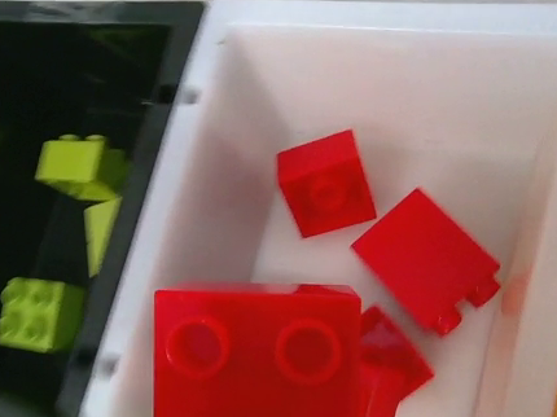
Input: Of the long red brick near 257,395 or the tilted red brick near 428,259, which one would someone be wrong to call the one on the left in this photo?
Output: the tilted red brick
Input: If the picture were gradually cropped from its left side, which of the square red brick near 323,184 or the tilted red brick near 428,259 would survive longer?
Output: the tilted red brick
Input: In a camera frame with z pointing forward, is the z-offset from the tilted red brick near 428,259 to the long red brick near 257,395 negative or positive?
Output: negative
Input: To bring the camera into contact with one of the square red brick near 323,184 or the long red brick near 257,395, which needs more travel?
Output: the square red brick
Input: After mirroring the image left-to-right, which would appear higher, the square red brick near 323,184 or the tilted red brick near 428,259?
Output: the square red brick
